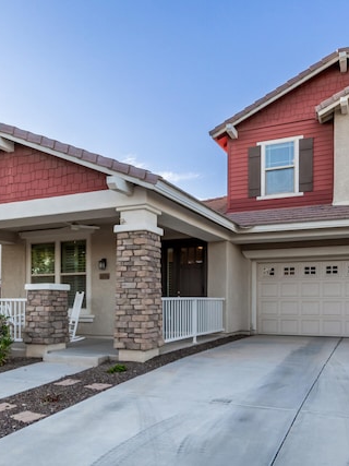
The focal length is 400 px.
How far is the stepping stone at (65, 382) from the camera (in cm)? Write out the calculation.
Edges: (54, 384), (80, 380)
True span ≈ 35.0 cm
Span in pixels = √((80 - 54)² + (384 - 380)²) = 26 px
Depth = focal length × true span / span in pixels = 400 × 35.0 / 26 = 538.5 cm
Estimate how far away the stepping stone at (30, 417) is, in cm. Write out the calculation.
Edges: (10, 416), (45, 416)
True span ≈ 35.7 cm
Span in pixels = 45 - 10 = 35 px
Depth = focal length × true span / span in pixels = 400 × 35.7 / 35 = 408.0 cm
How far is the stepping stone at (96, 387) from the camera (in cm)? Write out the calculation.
Edges: (84, 386), (111, 386)
True span ≈ 34.8 cm
Span in pixels = 111 - 84 = 27 px
Depth = focal length × true span / span in pixels = 400 × 34.8 / 27 = 515.6 cm
